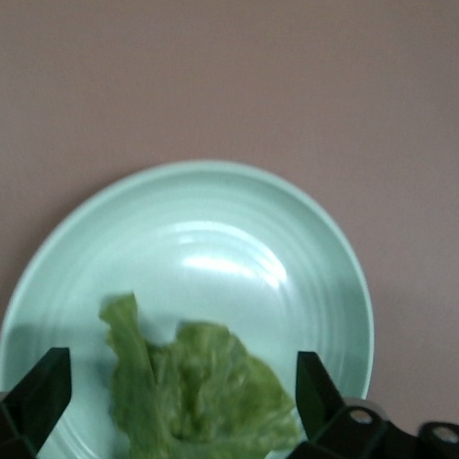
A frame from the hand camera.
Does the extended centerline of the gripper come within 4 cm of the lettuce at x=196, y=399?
Yes
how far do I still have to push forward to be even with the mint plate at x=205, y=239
4.7 cm
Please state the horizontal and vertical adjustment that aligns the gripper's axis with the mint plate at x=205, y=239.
Right: 0.9 cm, up: 5.0 cm
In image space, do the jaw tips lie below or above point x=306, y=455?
Above
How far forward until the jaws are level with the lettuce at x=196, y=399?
2.2 cm
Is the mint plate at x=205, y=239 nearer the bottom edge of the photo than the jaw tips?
No
